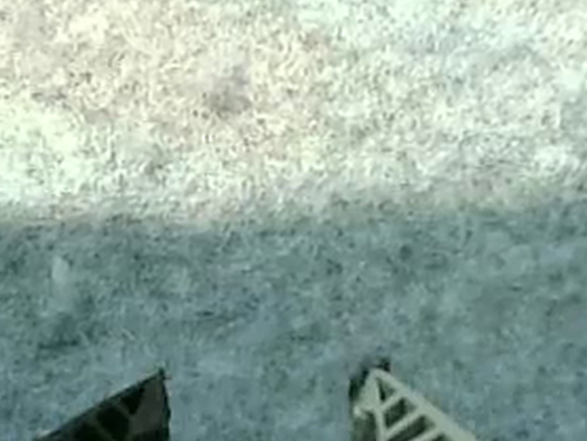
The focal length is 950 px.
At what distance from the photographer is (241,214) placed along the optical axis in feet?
0.511

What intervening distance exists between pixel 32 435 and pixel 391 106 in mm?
79

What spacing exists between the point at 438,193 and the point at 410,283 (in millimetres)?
15

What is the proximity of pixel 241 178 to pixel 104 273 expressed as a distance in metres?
0.028

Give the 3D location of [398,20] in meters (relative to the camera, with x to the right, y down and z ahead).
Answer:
(0.017, -0.033, 0.160)

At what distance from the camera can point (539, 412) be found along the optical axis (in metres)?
0.142

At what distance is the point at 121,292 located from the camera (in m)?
0.155

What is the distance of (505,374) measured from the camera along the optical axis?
0.473ft

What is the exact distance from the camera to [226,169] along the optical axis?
15.8 centimetres

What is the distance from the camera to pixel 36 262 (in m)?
0.158

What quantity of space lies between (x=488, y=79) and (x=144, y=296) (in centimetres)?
6.5

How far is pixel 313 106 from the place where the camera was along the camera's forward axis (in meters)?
0.158

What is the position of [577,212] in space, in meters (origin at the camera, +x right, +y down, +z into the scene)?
(0.042, -0.001, 0.148)

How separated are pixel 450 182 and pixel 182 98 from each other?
0.153 ft

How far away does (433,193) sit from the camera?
5.99 inches

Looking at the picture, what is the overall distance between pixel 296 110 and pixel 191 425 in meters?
0.054

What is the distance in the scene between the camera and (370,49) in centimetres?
15.9

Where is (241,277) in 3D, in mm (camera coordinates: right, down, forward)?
(-8, 9, 153)
